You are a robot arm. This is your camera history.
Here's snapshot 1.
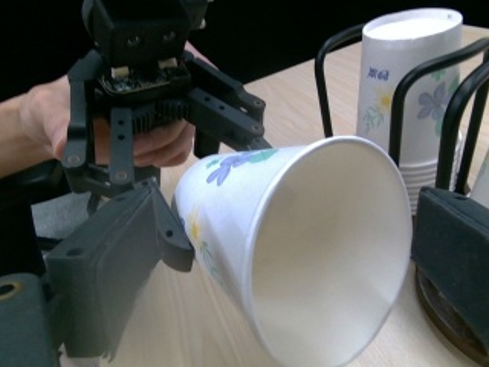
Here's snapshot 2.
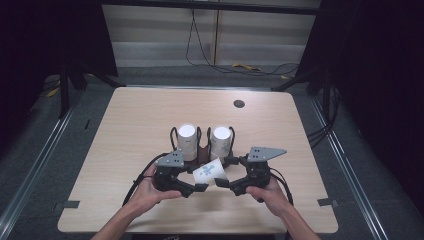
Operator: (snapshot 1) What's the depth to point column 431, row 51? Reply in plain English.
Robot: The photo places point column 431, row 51 at a depth of 17.4 cm.
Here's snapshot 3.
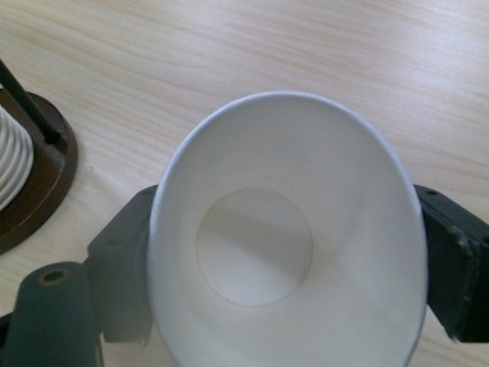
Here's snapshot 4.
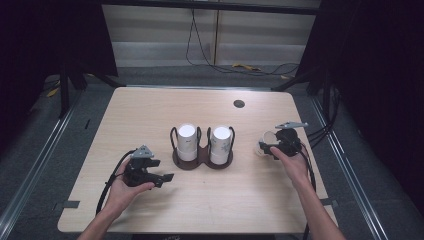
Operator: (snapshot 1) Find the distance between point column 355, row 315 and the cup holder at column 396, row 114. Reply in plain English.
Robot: The segment joining point column 355, row 315 and the cup holder at column 396, row 114 has a length of 10.8 cm.
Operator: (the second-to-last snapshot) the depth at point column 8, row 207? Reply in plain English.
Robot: In camera coordinates, point column 8, row 207 has a depth of 16.4 cm.
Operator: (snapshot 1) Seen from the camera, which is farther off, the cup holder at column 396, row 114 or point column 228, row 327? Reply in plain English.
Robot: Between the cup holder at column 396, row 114 and point column 228, row 327, the greater distance from the camera belongs to point column 228, row 327.
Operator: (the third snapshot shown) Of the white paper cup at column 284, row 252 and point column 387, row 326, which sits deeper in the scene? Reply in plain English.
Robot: Of the white paper cup at column 284, row 252 and point column 387, row 326, the one sitting further away is the white paper cup at column 284, row 252.
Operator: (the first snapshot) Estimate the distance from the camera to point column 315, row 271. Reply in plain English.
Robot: Point column 315, row 271 sits 13.5 cm from the camera.
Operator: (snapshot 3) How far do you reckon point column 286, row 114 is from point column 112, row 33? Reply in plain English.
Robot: Point column 112, row 33 lies at a distance from point column 286, row 114 of about 20.6 cm.
